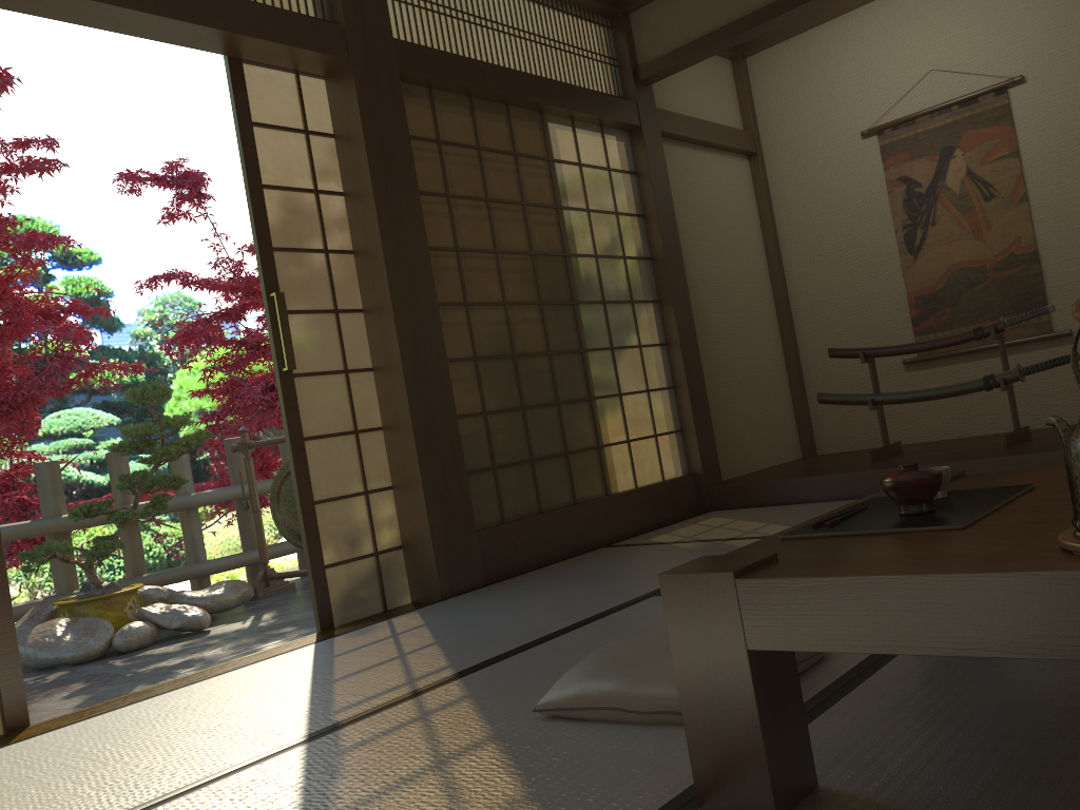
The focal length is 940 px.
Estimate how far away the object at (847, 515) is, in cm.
166.0
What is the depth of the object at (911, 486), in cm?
157.3
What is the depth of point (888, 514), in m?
1.622
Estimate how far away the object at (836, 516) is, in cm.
167.2
